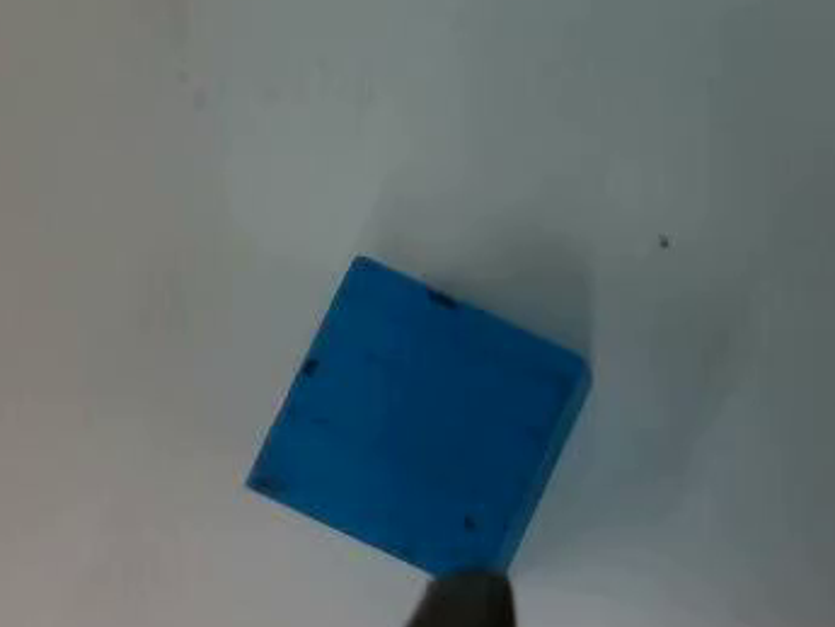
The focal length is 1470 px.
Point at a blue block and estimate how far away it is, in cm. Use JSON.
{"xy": [417, 436], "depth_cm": 28.0}
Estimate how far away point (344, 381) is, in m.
0.283
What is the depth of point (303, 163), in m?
0.342
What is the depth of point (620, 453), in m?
0.327
